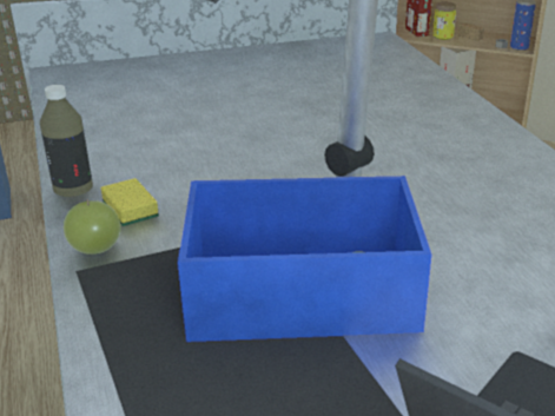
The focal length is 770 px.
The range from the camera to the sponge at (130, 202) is 4 ft.
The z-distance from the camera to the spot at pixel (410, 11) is 7 ft.
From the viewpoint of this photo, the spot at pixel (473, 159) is 5 ft away.
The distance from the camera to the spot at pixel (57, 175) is 4 ft.
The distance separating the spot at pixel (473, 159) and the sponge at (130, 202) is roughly 2 ft.
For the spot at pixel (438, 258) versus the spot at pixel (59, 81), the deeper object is the spot at pixel (59, 81).
